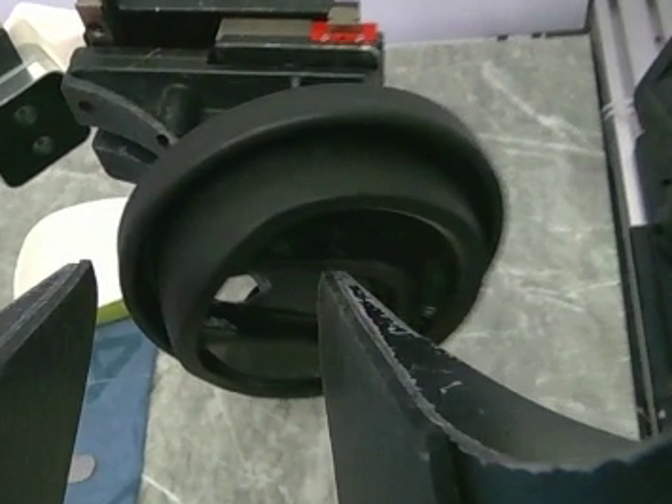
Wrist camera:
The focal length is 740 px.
1. Find the distance between the point at (510, 298) and the camera. (in inches) Round it. Just the number.
20
2. Let me know the depth of the point at (457, 256). (in inches) Round it. Just the number.
6
3. What depth does the camera see the point at (604, 330) at? (in inches) Round it. Just the number.
19
4. Which of the two, the point at (82, 252) or the point at (597, 93), is further from the camera?
point at (597, 93)
5. i need the depth for the point at (53, 148)
(in inches) Round it. Just the number.
11
